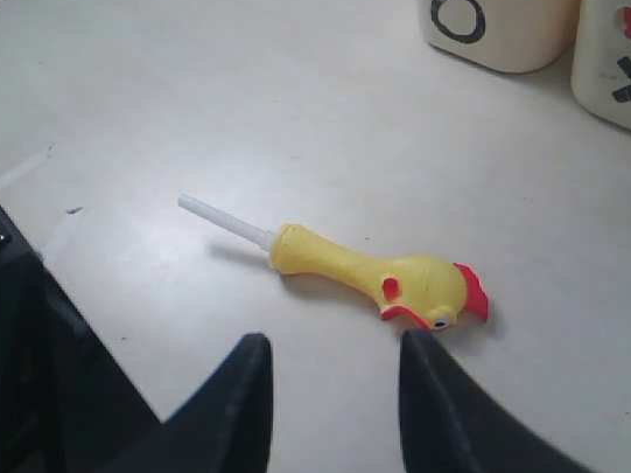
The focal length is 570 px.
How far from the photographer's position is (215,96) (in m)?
0.620

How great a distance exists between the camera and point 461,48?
22.71 inches

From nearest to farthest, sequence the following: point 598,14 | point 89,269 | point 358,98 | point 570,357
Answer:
1. point 570,357
2. point 598,14
3. point 89,269
4. point 358,98

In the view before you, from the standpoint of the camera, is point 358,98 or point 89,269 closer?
point 89,269

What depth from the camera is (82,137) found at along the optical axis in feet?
2.021

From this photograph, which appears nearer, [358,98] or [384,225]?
[384,225]

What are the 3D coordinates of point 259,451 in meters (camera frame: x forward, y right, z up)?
(0.103, -0.010, -0.038)

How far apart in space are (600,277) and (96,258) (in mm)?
409

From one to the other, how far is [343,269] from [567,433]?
18.0cm

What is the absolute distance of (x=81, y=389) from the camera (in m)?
0.552

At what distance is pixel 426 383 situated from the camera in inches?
3.67

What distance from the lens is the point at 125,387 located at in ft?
1.665

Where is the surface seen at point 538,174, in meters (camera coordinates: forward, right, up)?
(0.479, 0.188, 0.052)

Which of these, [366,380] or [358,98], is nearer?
[366,380]

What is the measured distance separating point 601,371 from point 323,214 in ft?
0.792

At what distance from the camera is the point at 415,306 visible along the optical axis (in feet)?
1.319

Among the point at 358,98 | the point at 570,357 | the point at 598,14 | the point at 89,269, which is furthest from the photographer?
the point at 358,98

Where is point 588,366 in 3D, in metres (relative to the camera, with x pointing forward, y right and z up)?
(0.377, 0.179, -0.085)

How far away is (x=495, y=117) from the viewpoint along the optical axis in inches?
20.79

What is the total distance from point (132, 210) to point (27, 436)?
0.775 ft

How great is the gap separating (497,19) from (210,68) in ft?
1.034

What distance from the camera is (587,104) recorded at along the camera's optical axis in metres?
0.502

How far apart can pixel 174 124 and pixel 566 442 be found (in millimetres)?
460
